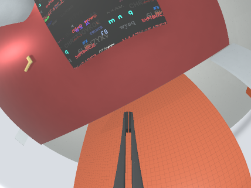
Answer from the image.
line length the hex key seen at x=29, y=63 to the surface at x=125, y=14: 18.8 cm
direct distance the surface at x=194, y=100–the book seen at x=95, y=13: 51.6 cm
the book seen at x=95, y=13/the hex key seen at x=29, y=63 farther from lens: the hex key
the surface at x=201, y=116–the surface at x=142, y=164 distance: 33.1 cm
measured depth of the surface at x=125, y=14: 8.4 cm
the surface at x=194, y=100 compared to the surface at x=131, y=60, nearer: the surface at x=131, y=60
